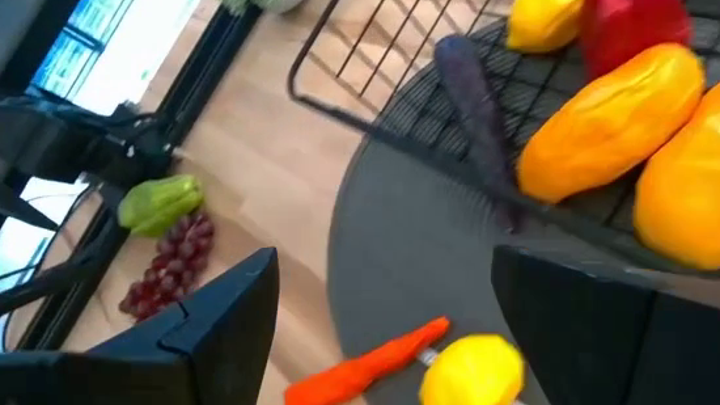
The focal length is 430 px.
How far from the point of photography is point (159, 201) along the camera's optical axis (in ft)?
1.57

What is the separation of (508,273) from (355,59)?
0.39 m

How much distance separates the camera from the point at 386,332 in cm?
33.2

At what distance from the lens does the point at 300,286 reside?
0.39m

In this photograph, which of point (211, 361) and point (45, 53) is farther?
point (45, 53)

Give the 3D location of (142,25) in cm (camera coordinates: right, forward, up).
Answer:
(-158.2, 297.9, 128.2)

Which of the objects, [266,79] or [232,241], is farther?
[266,79]

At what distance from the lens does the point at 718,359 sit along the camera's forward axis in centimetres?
5.0

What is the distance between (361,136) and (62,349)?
20.13 inches

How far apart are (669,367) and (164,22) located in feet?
10.84

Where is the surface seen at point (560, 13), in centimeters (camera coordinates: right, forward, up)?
(14.0, 29.4, 13.2)

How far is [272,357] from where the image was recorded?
1.253 ft

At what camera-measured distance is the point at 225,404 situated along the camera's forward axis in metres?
0.07

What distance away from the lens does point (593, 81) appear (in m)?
0.26

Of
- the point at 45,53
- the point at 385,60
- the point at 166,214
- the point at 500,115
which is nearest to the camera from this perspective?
the point at 500,115

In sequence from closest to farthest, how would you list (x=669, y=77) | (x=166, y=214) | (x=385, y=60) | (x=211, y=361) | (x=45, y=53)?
(x=211, y=361)
(x=669, y=77)
(x=385, y=60)
(x=166, y=214)
(x=45, y=53)

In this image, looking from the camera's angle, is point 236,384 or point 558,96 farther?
point 558,96

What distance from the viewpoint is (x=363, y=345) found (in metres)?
0.34

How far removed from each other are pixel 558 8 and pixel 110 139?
508 mm

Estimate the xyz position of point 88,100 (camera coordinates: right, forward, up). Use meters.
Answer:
(-1.996, 3.019, 0.750)

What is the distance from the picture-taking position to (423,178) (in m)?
0.36

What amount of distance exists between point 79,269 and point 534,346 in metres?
0.61

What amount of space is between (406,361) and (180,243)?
0.924 feet
